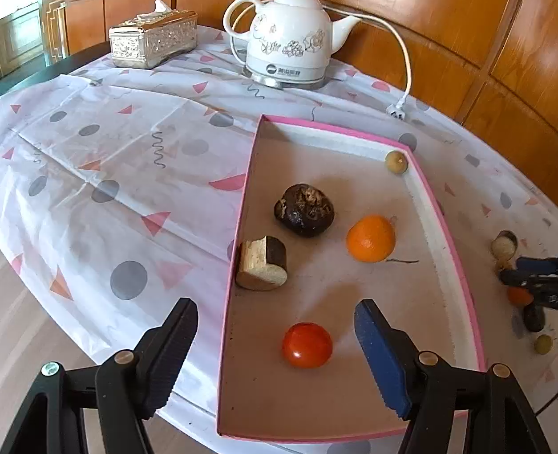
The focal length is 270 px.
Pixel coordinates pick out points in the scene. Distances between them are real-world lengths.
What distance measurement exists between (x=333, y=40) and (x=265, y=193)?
0.33 metres

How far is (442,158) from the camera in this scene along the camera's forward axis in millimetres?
356

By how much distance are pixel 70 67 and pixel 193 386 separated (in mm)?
721

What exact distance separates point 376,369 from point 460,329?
0.15 meters

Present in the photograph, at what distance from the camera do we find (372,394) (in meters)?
0.15

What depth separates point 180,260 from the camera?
0.19 meters

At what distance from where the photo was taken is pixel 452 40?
1.127 ft

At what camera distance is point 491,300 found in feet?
0.73

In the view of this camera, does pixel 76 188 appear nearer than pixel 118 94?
Yes

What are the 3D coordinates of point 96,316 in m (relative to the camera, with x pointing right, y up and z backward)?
(-0.140, -0.068, -0.168)

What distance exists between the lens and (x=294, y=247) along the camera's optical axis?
217 millimetres

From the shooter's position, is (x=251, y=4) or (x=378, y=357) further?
(x=251, y=4)

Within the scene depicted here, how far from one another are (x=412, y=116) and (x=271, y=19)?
1.032 feet

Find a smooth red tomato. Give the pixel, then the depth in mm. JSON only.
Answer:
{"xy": [307, 345], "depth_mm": 147}

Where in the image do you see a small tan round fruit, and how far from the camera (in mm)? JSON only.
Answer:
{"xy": [395, 162], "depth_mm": 297}

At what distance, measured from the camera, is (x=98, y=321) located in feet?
0.55

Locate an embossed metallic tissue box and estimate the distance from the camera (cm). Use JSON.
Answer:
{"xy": [152, 38], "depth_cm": 38.3}

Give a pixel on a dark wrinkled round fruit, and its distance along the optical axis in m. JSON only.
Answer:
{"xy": [305, 209], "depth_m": 0.212}

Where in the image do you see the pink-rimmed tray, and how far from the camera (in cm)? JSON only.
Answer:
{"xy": [442, 232], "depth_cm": 22.5}

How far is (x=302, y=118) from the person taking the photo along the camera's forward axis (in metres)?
0.35

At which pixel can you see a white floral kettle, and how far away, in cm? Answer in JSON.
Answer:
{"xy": [288, 36], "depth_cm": 34.8}

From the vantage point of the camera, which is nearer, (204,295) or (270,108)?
(204,295)

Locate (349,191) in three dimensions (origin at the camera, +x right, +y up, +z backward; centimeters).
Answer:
(7.2, 3.6, -27.0)
